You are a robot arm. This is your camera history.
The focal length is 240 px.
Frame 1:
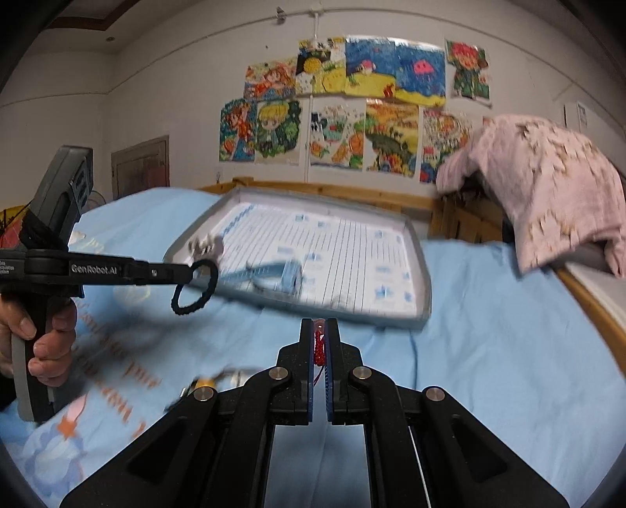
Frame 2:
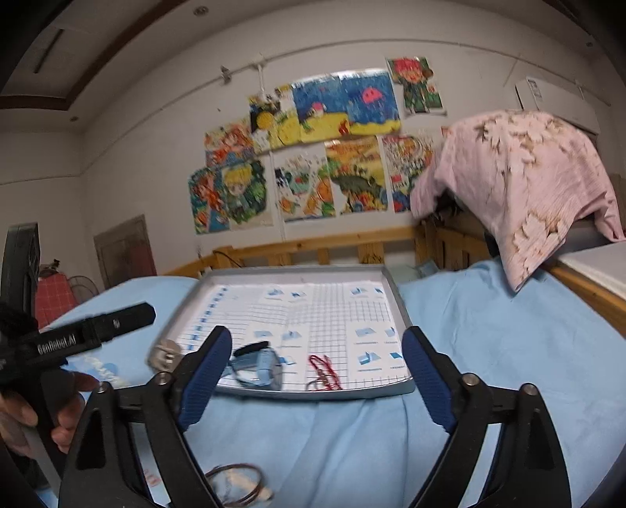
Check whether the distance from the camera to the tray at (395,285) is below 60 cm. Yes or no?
Yes
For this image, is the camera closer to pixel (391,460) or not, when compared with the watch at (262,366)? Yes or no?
Yes
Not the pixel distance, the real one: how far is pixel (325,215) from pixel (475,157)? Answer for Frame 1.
42.2 cm
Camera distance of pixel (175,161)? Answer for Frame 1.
131.7 cm
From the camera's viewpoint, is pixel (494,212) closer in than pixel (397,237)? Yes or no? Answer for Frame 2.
Yes
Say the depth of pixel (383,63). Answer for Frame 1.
82.2 cm
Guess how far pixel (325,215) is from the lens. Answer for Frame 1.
45.5 cm
